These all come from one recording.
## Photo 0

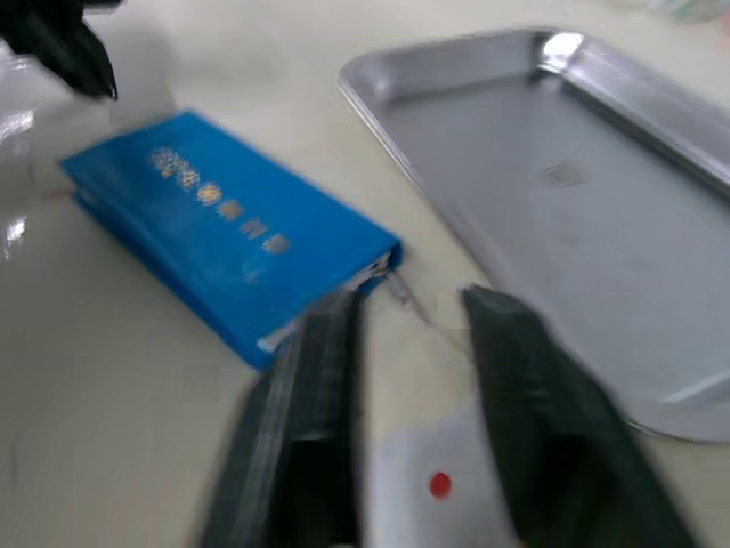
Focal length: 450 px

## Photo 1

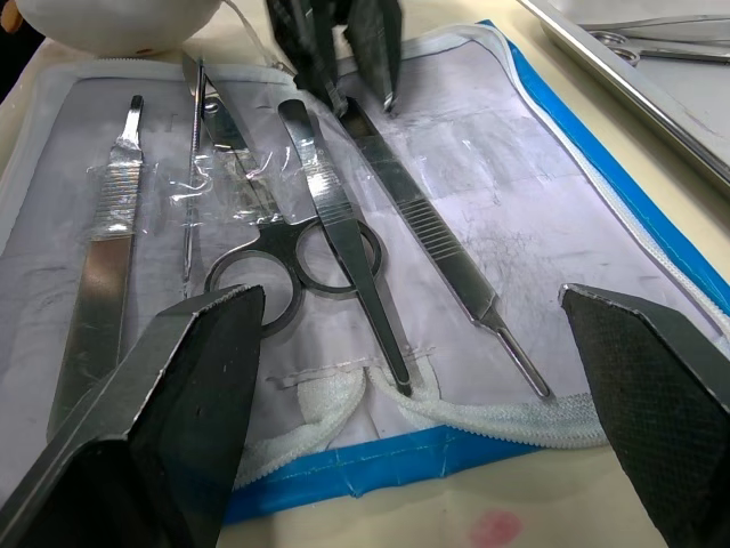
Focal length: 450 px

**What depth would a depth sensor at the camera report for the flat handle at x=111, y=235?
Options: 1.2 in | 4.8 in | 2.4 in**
4.8 in

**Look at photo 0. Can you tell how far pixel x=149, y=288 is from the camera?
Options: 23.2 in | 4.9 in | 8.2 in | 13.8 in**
8.2 in

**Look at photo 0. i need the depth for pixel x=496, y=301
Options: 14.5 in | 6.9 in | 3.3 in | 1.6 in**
3.3 in

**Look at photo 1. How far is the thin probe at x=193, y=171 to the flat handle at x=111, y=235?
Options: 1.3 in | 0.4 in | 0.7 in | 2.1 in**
1.3 in

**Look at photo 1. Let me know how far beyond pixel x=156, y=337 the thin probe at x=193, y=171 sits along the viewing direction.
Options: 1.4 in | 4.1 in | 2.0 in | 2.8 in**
2.8 in

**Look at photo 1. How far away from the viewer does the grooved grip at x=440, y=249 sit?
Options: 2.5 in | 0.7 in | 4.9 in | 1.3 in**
4.9 in

